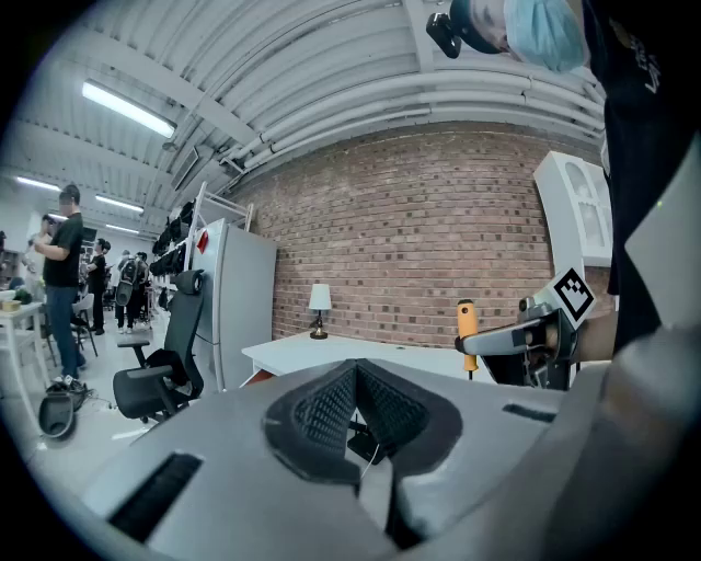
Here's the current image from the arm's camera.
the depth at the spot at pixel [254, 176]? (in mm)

I'd estimate 1885 mm.

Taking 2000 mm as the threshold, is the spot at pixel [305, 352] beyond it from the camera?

no

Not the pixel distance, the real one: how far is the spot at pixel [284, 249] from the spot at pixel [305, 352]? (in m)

About 1.011 m apart.

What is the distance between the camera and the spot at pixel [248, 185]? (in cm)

Roughly 191.4 cm.

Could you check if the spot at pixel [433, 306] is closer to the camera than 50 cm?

no

